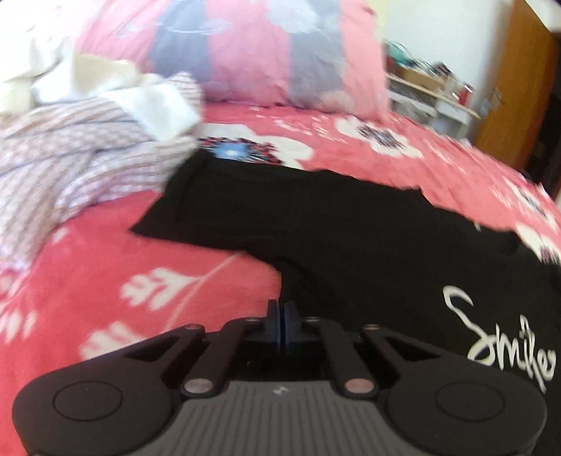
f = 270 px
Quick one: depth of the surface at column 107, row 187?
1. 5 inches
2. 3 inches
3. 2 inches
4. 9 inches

4. 9 inches

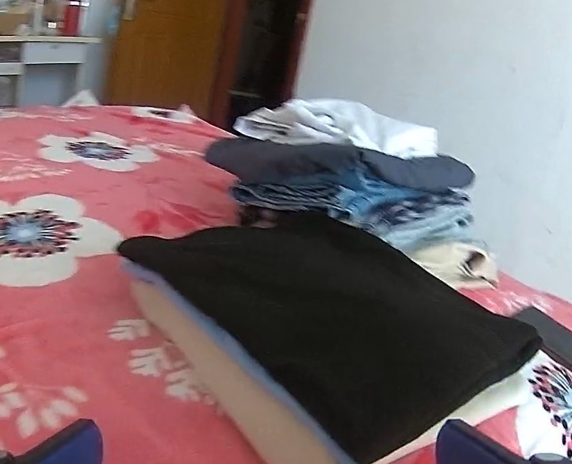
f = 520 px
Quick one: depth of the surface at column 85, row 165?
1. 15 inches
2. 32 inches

2. 32 inches

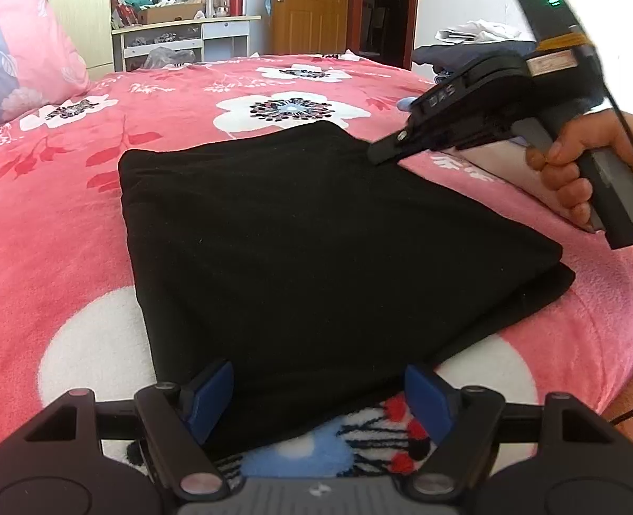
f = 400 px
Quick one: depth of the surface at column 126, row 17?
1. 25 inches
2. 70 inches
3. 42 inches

2. 70 inches

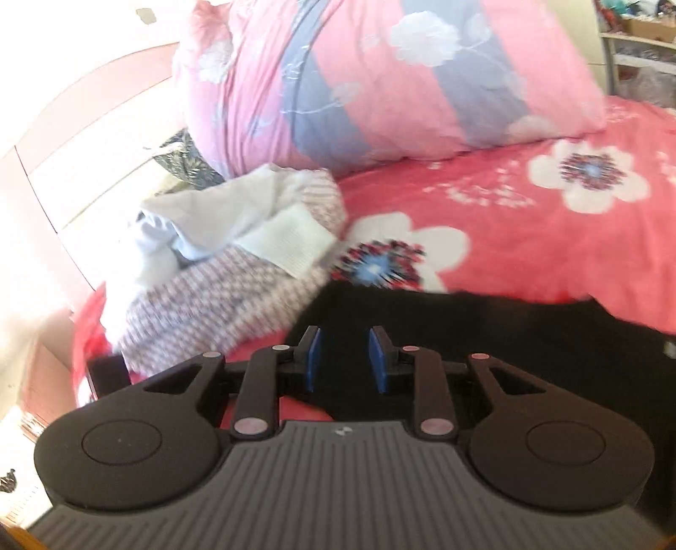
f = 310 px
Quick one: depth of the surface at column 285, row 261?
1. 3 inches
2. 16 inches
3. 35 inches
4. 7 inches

2. 16 inches

